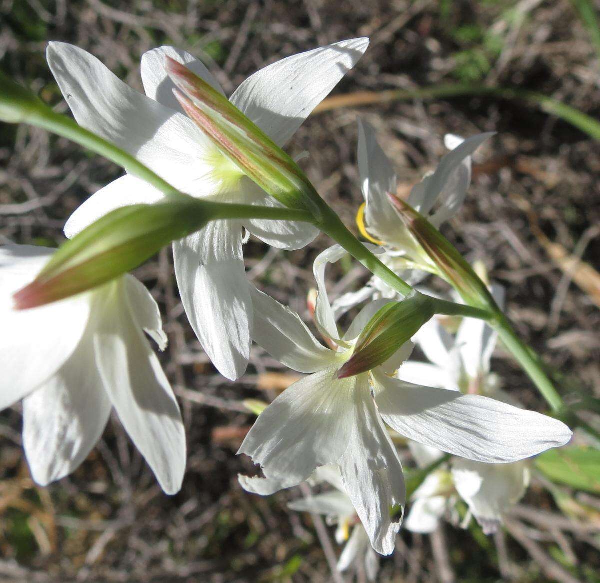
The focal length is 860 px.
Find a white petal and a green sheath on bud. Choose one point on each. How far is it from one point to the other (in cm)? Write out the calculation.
White petal: pixel (139, 390), depth ≈ 8.9 cm
Green sheath on bud: pixel (113, 249), depth ≈ 8.1 cm
Difference across the image ≈ 1.4 cm
Depth difference = 8.9 - 8.1 = 0.8 cm
Distance = √(difference across the image² + depth difference²) = √(1.4² + 0.8²) = 1.6 cm
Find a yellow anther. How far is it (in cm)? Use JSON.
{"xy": [363, 227], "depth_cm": 13.1}
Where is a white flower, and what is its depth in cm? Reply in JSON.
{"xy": [201, 170], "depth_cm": 10.5}
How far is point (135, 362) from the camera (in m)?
0.089
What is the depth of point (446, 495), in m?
0.133
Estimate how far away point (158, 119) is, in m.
0.100
